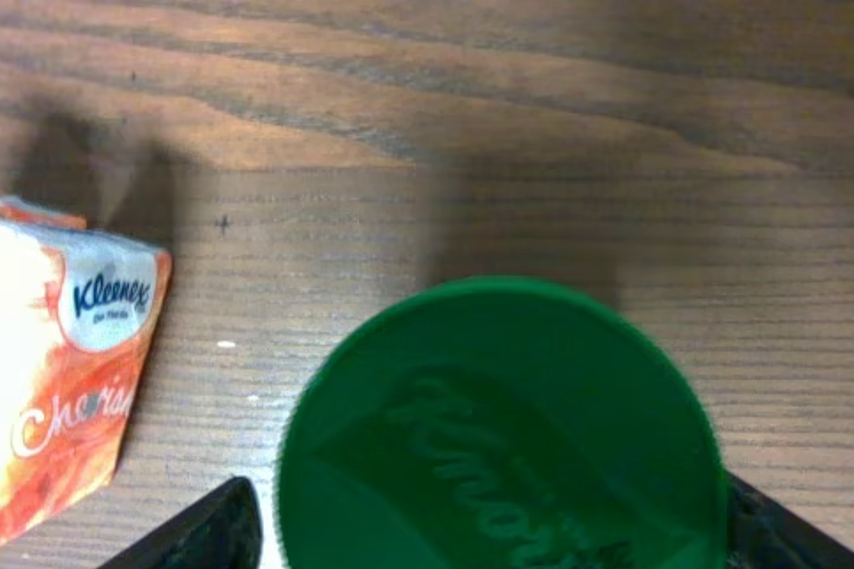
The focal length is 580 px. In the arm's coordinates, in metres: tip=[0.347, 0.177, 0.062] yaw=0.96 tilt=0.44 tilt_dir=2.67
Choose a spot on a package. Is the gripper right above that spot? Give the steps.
Package: pixel (45, 292)
Where the gripper would land: (465, 526)
Error right in the image ≈ -0.092 m
Error up in the image ≈ 0.039 m
Image right, in the arm's axes = (cos(yaw), sin(yaw)) = (cos(0.96), sin(0.96)) = (0.574, 0.819)
Image up, in the arm's axes = (-sin(yaw), cos(yaw)) = (-0.819, 0.574)
Move = error right * image right + error up * image up = -0.092 * (0.574, 0.819) + 0.039 * (-0.819, 0.574) = (-0.085, -0.053) m
Target = tip + move = (0.347, 0.177) + (-0.085, -0.053) = (0.262, 0.124) m
Distance to move = sqrt((-0.085)^2 + (-0.053)^2) = 0.100 m
Lined up (within 0.02 m)? 0.100 >= 0.02, so no
